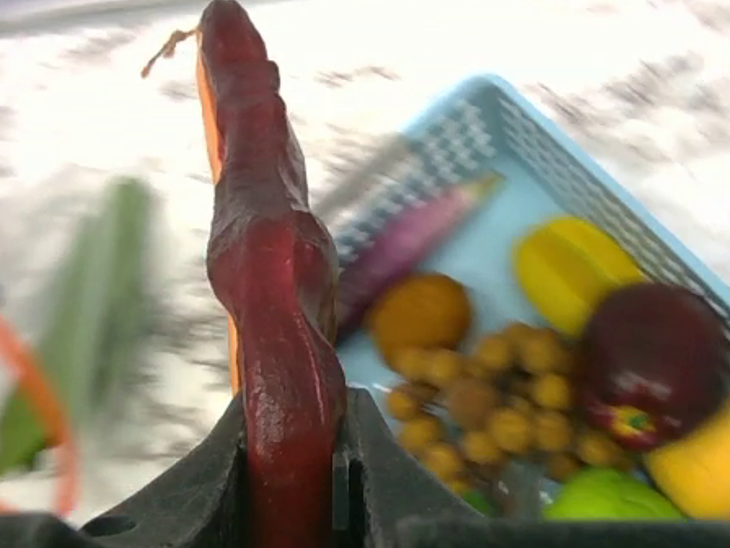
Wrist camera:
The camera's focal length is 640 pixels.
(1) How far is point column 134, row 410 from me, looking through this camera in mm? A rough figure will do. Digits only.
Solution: 505
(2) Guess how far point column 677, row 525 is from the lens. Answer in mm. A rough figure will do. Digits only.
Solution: 34
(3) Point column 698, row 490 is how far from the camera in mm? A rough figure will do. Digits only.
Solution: 311
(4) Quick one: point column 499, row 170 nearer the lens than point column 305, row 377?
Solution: no
